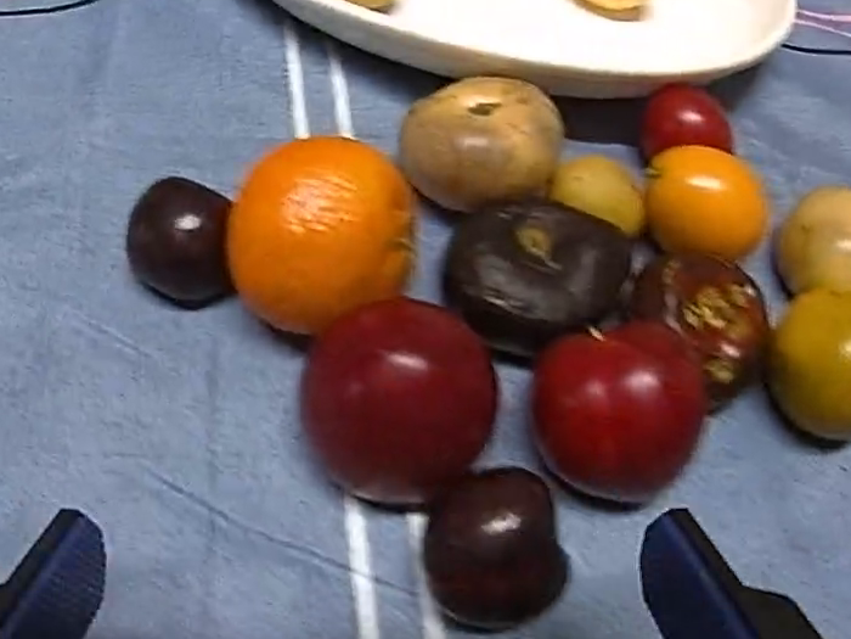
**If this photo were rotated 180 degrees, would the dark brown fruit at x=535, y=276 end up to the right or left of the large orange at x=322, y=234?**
left

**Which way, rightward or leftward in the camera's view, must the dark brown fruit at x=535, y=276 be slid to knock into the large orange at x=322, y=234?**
leftward

